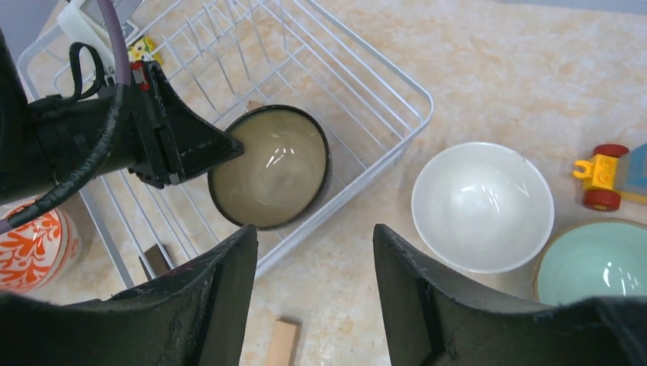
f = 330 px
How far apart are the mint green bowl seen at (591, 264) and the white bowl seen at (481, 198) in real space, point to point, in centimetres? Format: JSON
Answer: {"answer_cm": 11}
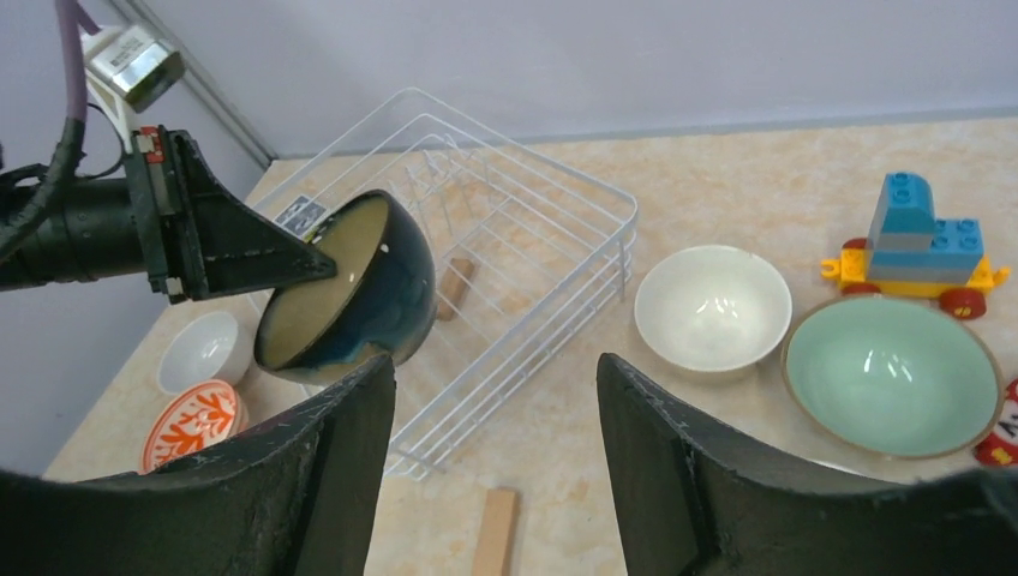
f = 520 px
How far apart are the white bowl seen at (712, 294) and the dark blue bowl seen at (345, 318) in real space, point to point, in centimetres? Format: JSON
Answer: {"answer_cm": 32}
